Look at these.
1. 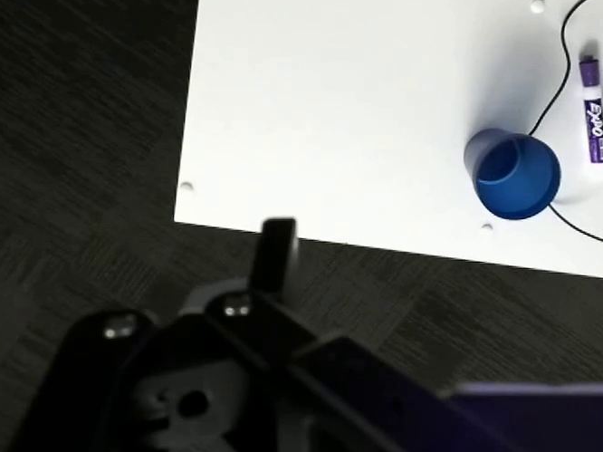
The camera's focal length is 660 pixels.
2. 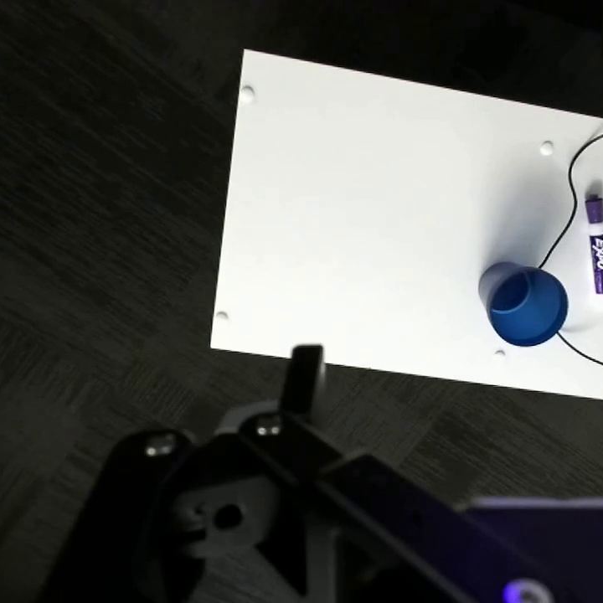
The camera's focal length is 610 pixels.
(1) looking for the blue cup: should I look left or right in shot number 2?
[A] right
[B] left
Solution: [A] right
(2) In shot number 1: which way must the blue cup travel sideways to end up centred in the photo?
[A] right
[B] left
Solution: [B] left
